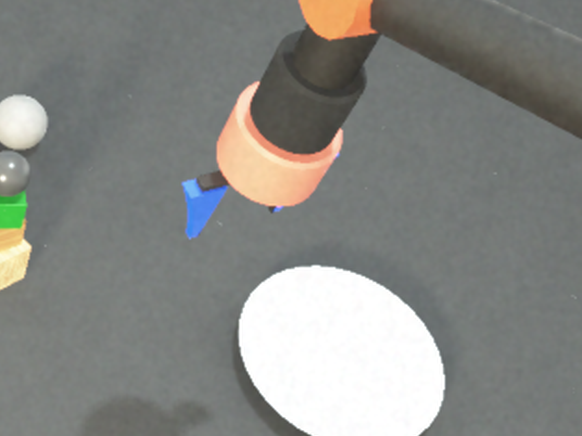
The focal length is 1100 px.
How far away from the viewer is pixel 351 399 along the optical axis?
41.76 inches

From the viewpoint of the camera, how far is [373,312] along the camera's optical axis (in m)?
1.13

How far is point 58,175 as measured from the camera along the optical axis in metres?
1.14

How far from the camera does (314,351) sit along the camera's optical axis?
108.5 cm

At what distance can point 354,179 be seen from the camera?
50.43 inches

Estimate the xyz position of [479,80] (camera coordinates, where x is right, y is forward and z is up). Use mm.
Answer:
(96, 559, 70)

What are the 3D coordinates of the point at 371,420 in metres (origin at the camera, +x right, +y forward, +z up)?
(0.076, 1.049, -0.190)

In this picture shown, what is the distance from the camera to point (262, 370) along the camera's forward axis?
103.5 cm

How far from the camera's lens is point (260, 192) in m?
0.74

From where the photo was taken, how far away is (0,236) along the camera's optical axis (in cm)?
97.2

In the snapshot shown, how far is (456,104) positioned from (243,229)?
0.42 meters

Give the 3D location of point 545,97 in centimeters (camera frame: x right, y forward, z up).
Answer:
(12.0, 52.1, 5.7)

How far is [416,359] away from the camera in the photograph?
110.7 centimetres
